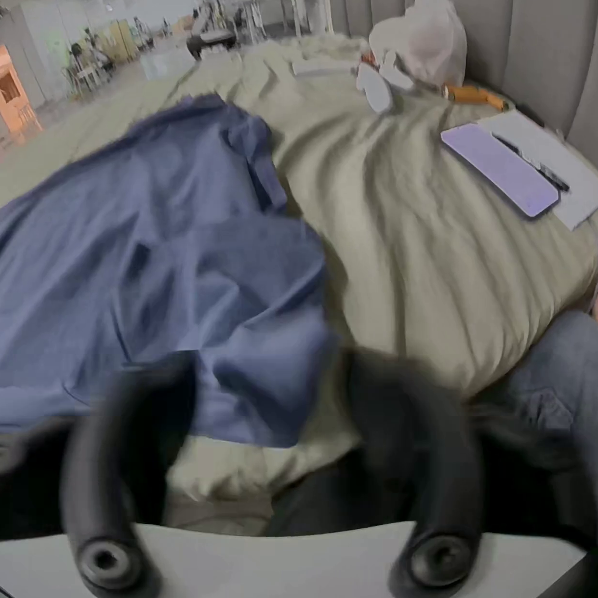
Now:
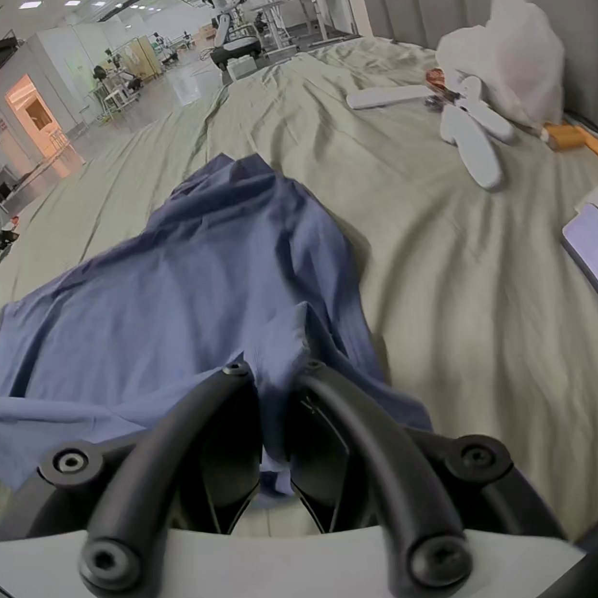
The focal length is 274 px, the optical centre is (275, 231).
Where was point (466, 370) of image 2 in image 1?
[344, 190]
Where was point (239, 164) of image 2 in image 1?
[201, 96]
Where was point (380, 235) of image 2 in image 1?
[291, 131]
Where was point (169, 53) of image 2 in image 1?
[146, 39]
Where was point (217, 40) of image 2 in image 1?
[194, 29]
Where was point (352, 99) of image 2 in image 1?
[296, 67]
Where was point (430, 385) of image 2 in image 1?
[315, 198]
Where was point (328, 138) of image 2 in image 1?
[271, 88]
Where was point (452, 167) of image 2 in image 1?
[358, 103]
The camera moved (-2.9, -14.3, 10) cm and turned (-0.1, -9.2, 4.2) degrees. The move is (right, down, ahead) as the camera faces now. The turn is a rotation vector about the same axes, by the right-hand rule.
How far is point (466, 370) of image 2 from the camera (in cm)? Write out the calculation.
In image 1: (344, 190)
Lens distortion: too large to triangulate
Estimated depth ≈ 14.4 cm
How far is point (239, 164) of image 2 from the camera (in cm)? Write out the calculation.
In image 1: (201, 96)
Lens distortion: too large to triangulate
Estimated depth ≈ 34.6 cm
